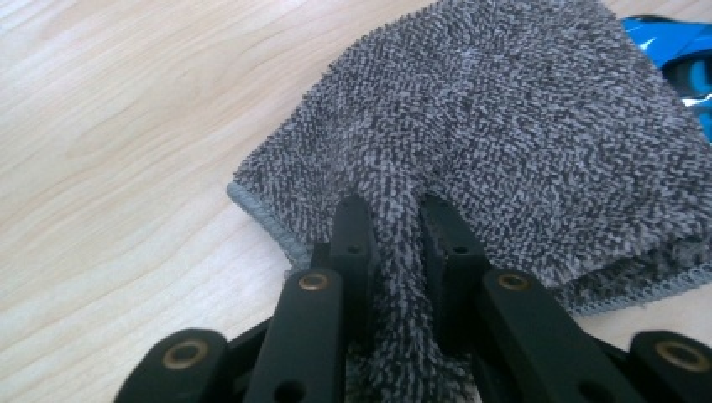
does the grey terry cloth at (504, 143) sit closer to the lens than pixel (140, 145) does yes
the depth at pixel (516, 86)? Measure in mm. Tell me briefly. Pixel (516, 86) has a depth from the camera of 124 mm.
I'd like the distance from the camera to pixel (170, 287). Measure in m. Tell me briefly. The range from the camera to pixel (170, 287) is 0.141 m.
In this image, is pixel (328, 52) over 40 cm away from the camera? no
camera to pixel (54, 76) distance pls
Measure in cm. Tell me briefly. The range from the camera to pixel (54, 76) is 16.3 cm.
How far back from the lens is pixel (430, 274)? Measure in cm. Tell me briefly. The depth of pixel (430, 274) is 8.2 cm.
